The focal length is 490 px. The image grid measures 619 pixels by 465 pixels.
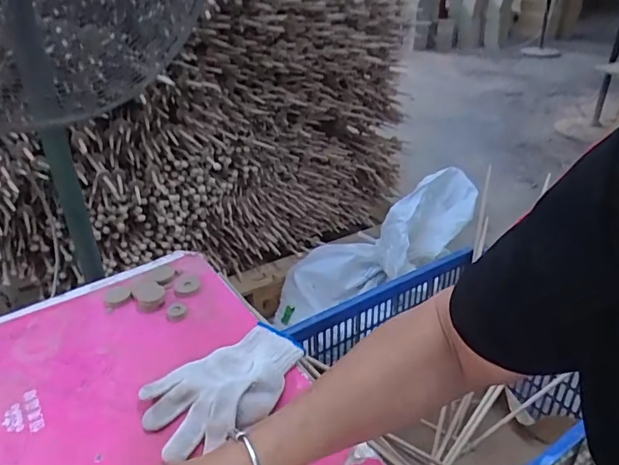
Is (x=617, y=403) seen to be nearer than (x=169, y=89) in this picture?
Yes

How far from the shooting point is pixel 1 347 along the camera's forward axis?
0.584 m

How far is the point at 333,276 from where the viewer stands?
1400 mm

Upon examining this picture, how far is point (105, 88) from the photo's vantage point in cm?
118.9

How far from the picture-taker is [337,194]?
165.5cm

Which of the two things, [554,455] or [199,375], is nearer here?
[199,375]

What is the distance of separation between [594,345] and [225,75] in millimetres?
1265

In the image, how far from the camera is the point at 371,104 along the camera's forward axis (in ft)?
5.380

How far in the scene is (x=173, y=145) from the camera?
1.339 metres

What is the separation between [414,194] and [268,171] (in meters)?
0.461

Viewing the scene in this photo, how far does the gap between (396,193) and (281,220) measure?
53.3cm

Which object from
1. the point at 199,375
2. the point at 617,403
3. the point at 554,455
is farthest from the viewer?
the point at 554,455

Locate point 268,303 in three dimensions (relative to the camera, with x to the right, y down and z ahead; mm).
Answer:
(-125, 218, 1500)

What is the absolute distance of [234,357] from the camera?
54.8 centimetres

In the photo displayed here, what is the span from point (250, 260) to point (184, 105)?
0.514 metres

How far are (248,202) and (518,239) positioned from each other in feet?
4.037

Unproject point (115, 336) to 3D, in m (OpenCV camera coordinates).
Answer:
(-0.235, 0.126, 0.592)

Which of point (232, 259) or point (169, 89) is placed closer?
point (169, 89)

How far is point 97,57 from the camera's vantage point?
3.535 feet

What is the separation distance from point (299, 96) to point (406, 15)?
0.589 m

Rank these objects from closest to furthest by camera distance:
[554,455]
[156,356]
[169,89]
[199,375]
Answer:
[199,375], [156,356], [554,455], [169,89]

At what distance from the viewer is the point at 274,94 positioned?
1.423m

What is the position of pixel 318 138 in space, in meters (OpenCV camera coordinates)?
(0.029, -0.297, 1.554)
